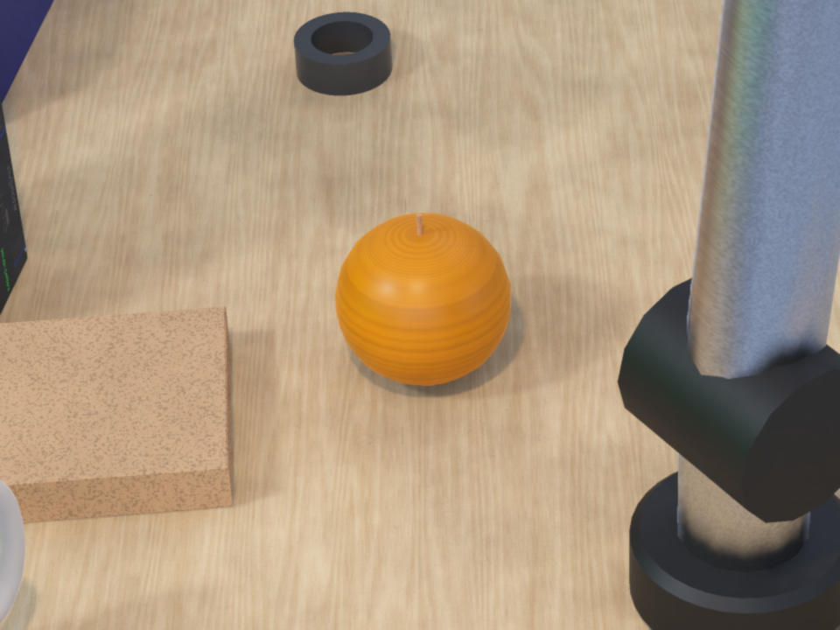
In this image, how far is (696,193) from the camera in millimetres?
1288

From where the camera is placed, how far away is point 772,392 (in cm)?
96.8

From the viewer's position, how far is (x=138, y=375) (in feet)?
3.814

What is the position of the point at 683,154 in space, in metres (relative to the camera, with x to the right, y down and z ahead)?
(0.129, -0.078, 1.314)

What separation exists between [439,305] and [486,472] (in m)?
0.073

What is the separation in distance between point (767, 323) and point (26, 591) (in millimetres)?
331

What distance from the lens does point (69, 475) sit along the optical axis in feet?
3.653

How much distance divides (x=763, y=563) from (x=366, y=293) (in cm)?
21.8

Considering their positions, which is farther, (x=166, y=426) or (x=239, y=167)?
(x=239, y=167)

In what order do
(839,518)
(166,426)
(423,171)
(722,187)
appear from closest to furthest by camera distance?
1. (722,187)
2. (839,518)
3. (166,426)
4. (423,171)

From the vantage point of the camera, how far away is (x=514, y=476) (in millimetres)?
1135

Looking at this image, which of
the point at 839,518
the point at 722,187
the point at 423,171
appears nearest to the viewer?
the point at 722,187

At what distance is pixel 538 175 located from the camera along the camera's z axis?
130.6 cm

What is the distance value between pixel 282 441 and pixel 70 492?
98 millimetres

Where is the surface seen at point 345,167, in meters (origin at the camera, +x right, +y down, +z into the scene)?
(-0.037, -0.072, 1.318)

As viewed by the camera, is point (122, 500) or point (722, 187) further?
point (122, 500)

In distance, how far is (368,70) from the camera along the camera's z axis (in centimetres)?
136.3

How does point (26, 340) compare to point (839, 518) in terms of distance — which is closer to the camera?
point (839, 518)

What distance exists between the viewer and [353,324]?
1.154 meters

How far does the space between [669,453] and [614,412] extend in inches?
1.40

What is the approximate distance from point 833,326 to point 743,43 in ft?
1.057

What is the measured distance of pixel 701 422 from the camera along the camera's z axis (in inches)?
38.82

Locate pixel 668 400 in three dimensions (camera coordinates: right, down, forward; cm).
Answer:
(9.2, 3.2, 100.0)
